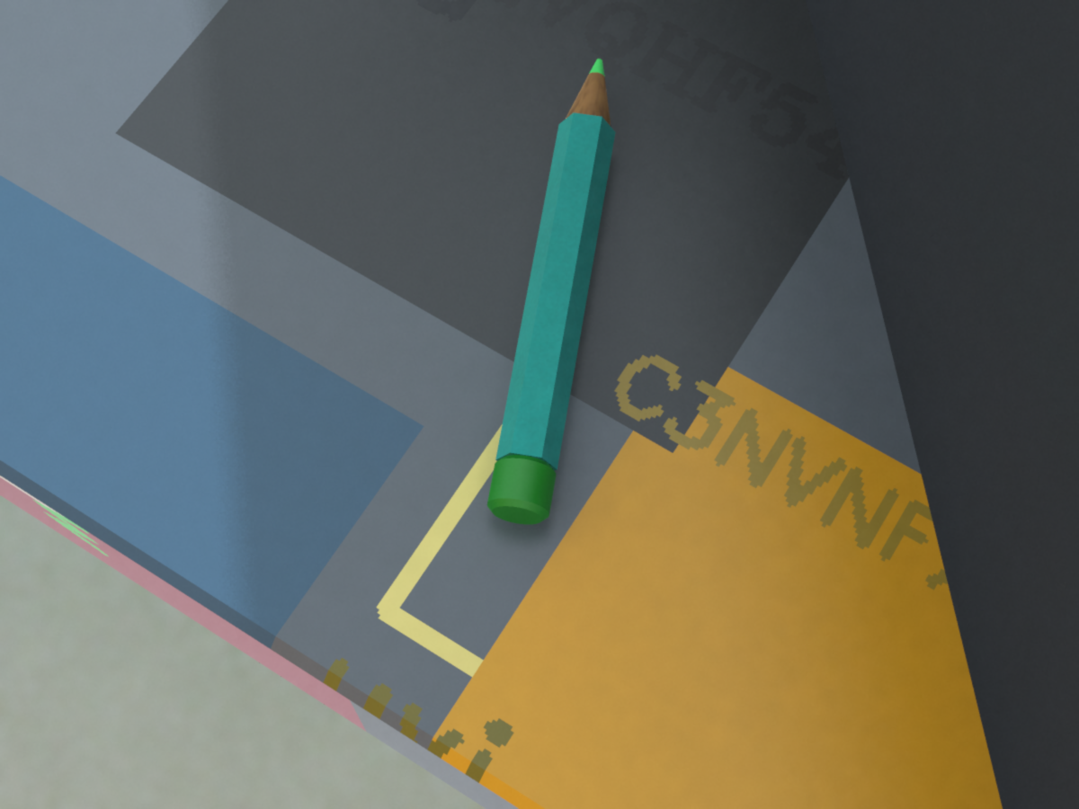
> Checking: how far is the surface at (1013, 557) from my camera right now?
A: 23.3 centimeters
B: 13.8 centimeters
A
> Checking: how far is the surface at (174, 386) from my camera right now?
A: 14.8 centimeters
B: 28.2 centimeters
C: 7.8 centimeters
B
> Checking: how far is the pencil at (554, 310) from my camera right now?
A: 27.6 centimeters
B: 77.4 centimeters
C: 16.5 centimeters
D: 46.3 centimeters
A
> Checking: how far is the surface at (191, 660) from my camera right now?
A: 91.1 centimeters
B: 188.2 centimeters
A
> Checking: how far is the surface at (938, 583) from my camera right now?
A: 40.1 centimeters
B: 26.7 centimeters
B
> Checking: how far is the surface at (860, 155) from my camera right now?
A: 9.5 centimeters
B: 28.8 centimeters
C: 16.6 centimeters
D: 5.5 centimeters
B
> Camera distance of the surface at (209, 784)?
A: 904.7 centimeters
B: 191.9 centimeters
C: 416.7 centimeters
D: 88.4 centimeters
D
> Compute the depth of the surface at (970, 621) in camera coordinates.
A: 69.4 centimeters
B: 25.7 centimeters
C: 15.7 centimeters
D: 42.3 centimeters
B
